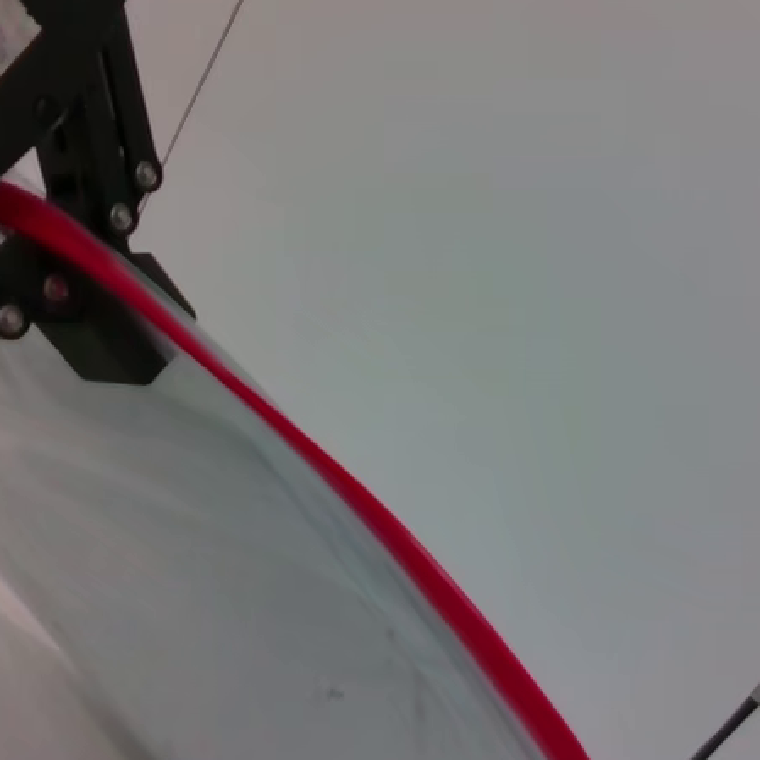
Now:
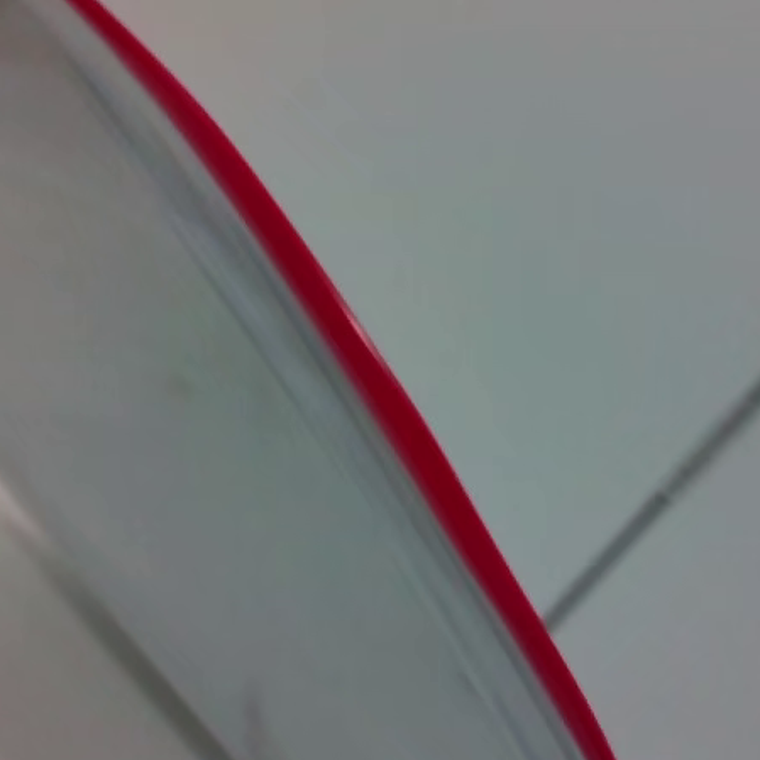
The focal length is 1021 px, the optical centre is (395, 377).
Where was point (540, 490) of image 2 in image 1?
[663, 702]
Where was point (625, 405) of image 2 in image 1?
[748, 622]
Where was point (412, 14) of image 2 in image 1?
[537, 239]
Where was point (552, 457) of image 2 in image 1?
[675, 670]
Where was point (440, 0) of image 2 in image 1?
[565, 228]
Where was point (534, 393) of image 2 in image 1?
[655, 604]
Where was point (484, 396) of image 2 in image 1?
[606, 604]
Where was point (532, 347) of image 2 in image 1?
[653, 559]
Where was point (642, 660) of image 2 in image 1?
out of view
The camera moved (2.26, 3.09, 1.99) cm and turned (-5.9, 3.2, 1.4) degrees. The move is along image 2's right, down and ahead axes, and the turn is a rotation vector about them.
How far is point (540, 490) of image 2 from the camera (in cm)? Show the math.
Match in image 1: (663, 702)
Lens distortion: small
Without the rotation = (663, 702) rotated by (5.9, -3.2, -1.4) degrees = (603, 580)
Disparity in y = 580 - 490 = 90 px
Pixels from centre = 580 - 377 = 203 px
Depth = (focal length * move down - pixels from centre * move ahead) / disparity = (1021 * 3.09 - 203 * 1.99) / 90 = (3154.89 - 403.97) / 90 = 2750.92 / 90 = 30.6 cm
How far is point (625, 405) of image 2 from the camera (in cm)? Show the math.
Match in image 1: (748, 622)
Lens distortion: small
Without the rotation = (748, 622) rotated by (5.9, -3.2, -1.4) degrees = (684, 502)
Disparity in y = 502 - 405 = 97 px
Pixels from centre = 502 - 377 = 125 px
Depth = (focal length * move down - pixels from centre * move ahead) / disparity = (1021 * 3.09 - 125 * 1.99) / 97 = (3154.89 - 248.75) / 97 = 2906.14 / 97 = 30.0 cm
